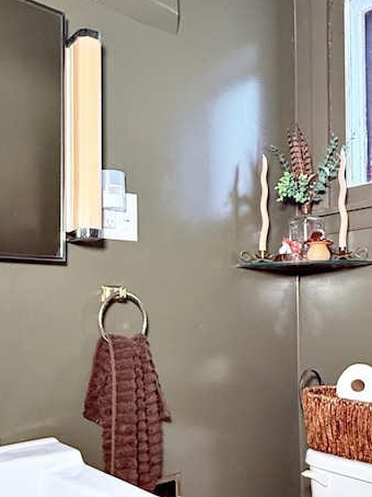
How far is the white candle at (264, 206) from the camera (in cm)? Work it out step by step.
Endpoints: (265, 156), (263, 258)
Actual size ≈ 32.2 cm
Apparent size = √((265 - 263)² + (258 - 156)²) = 102 px
Focal length ≈ 550 px
Distance = focal length · actual size / apparent size = 550 · 32.2 / 102 = 173.6 cm
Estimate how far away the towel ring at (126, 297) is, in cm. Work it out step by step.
Endpoints: (105, 286), (105, 339)
Actual size ≈ 13.8 cm
Apparent size = 339 - 286 = 53 px
Distance = focal length · actual size / apparent size = 550 · 13.8 / 53 = 143.2 cm
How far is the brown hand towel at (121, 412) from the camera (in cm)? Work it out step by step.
Endpoints: (103, 337), (149, 491)
Actual size ≈ 39.8 cm
Apparent size = √((149 - 103)² + (491 - 337)²) = 161 px
Distance = focal length · actual size / apparent size = 550 · 39.8 / 161 = 136.0 cm
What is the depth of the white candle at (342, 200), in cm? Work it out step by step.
Endpoints: (342, 148), (343, 253)
Actual size ≈ 32.2 cm
Apparent size = √((343 - 342)² + (253 - 148)²) = 105 px
Distance = focal length · actual size / apparent size = 550 · 32.2 / 105 = 168.7 cm
